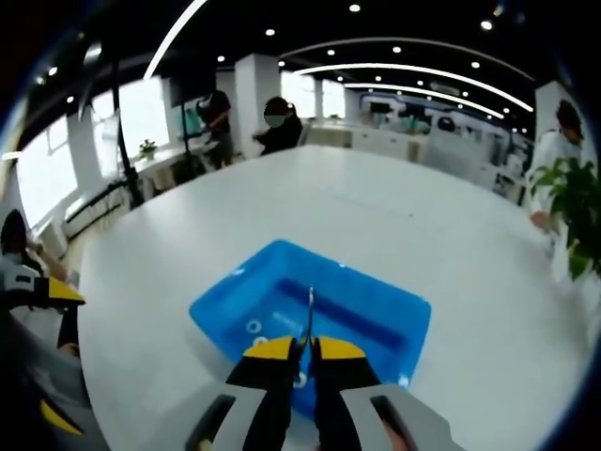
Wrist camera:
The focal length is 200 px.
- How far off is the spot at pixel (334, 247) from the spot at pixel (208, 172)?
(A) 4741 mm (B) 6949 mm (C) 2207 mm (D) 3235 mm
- C
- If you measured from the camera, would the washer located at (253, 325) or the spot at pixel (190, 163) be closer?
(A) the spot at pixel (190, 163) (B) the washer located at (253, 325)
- B
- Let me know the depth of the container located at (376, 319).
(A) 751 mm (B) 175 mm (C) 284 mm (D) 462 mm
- B
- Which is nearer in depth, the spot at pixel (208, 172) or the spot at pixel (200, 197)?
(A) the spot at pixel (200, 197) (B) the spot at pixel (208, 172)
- A
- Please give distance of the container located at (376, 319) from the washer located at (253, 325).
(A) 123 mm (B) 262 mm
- A
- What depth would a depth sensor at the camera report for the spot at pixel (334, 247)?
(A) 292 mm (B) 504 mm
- A
